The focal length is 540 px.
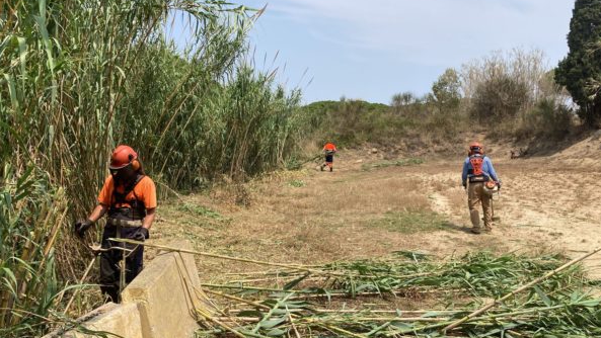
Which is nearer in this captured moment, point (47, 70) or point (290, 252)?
point (47, 70)

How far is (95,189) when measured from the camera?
17.2ft

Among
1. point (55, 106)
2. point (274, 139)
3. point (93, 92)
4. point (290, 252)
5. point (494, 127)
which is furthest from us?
point (494, 127)

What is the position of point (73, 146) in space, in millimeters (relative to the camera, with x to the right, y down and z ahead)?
(-2092, -210, 4990)

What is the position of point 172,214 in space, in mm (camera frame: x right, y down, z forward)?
(-2318, 819, 9827)

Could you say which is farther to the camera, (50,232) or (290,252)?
(290,252)

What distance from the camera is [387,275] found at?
5.18 m

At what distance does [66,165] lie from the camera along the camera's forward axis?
4.80 m

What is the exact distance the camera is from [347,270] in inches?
202

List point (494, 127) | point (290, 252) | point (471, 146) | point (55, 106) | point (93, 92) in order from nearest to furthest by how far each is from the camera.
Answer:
point (55, 106) < point (93, 92) < point (290, 252) < point (471, 146) < point (494, 127)

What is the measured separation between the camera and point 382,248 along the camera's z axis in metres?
7.71

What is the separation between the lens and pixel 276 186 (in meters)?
15.6

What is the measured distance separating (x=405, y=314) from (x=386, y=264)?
1070 mm

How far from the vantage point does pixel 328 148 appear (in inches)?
949

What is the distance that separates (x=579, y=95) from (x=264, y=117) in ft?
53.8

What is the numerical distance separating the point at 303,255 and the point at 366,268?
2.21 m

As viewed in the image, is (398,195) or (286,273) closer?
(286,273)

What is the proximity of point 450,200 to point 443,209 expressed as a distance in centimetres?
129

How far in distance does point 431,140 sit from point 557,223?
24.0 metres

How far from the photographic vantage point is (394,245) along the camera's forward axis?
314 inches

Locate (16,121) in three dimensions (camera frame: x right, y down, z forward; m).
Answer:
(-1.69, -0.28, 3.22)

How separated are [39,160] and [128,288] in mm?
1548

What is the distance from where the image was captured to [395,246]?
7.89 meters
